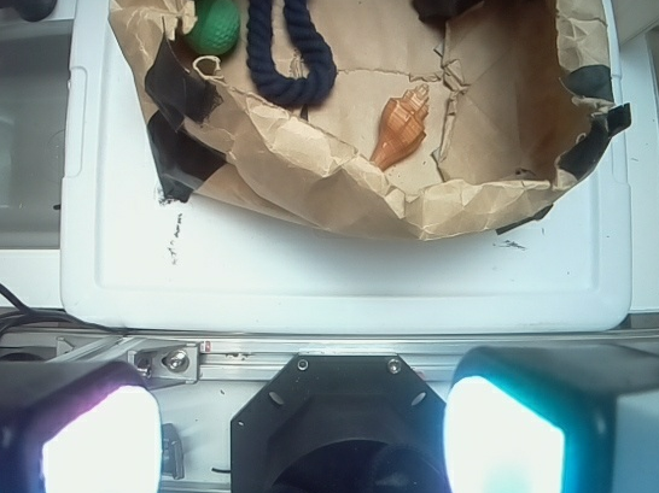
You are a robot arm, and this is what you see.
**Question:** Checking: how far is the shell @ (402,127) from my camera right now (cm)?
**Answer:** 27.0 centimetres.

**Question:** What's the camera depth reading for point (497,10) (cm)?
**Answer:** 29.4 centimetres.

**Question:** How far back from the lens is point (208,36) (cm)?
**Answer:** 25.5 centimetres.

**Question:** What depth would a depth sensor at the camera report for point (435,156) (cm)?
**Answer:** 29.1 centimetres.

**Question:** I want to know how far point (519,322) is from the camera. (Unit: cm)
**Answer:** 28.6 centimetres.

